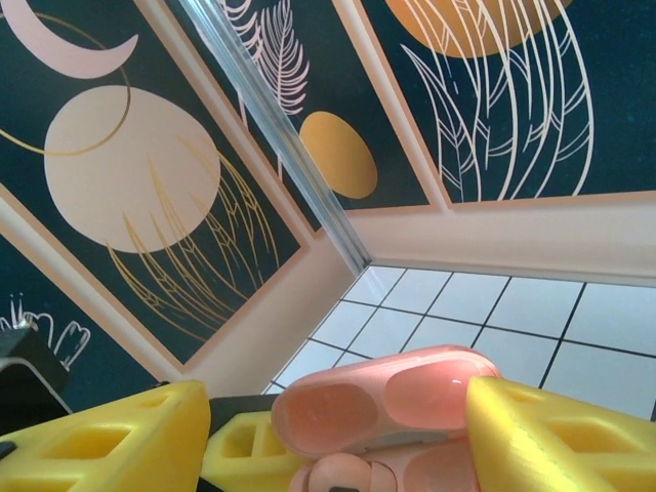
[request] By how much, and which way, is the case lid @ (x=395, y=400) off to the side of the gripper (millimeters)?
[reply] 15 millimeters to the right
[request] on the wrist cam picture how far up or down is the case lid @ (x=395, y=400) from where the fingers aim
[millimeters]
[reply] 8 millimeters down
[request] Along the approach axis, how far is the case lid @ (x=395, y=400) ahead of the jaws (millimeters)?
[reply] about 7 millimeters
